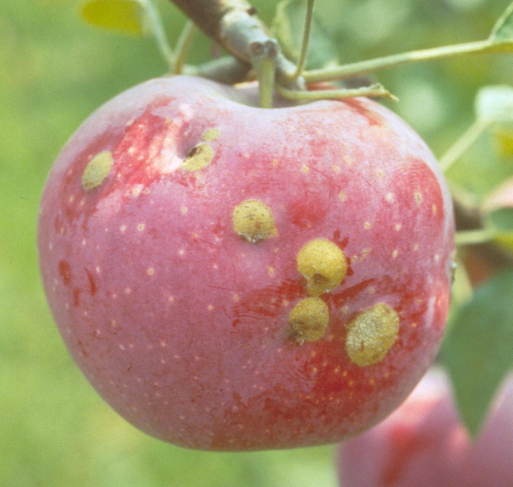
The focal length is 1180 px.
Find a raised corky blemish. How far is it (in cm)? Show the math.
Pixel: (372, 335)
Opposite edges: (354, 363), (390, 306)
Apparent size = sqrt((390 - 354)^2 + (363 - 306)^2) = 67 px
True size: about 1.2 cm
Distance = focal length * true size / apparent size = 1180 * 1.2 / 67 = 21.1 cm
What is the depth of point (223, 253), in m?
0.201
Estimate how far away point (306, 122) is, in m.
0.208
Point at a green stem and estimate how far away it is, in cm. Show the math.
Pixel: (397, 61)
Opposite edges: (304, 78), (495, 44)
Apparent size = sqrt((495 - 304)^2 + (78 - 44)^2) = 194 px
True size: about 3.6 cm
Distance = focal length * true size / apparent size = 1180 * 3.6 / 194 = 21.9 cm
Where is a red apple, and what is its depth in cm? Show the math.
Pixel: (248, 264)
Opposite edges: (41, 221), (448, 304)
Apparent size = sqrt((448 - 41)^2 + (304 - 221)^2) = 415 px
True size: about 7.3 cm
Distance = focal length * true size / apparent size = 1180 * 7.3 / 415 = 20.8 cm
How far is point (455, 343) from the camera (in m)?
0.277
